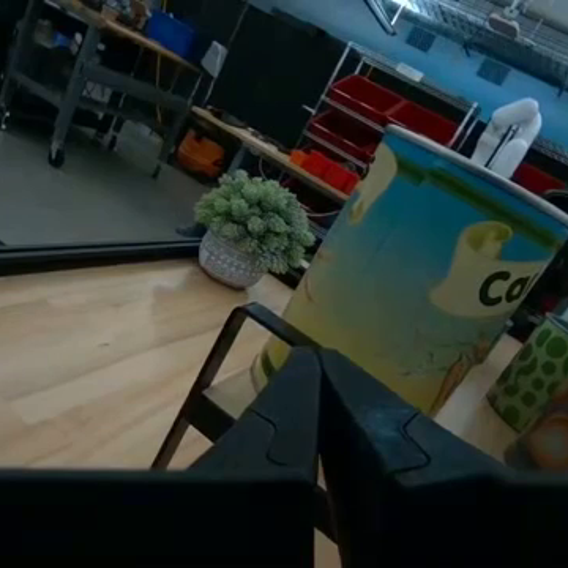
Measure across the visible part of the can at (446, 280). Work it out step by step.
Actual size: about 6.0 cm
Opposite edges: (343, 212), (505, 320)
Apparent size = sqrt((505 - 343)^2 + (320 - 212)^2) = 195 px
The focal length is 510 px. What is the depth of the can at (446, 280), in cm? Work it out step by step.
Distance = focal length * actual size / apparent size = 510 * 6.0 / 195 = 15.7 cm
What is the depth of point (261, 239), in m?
0.630
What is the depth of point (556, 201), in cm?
55.8
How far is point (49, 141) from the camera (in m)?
3.878
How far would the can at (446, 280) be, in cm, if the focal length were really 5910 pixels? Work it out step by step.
Distance = focal length * actual size / apparent size = 5910 * 6.0 / 195 = 181.8 cm
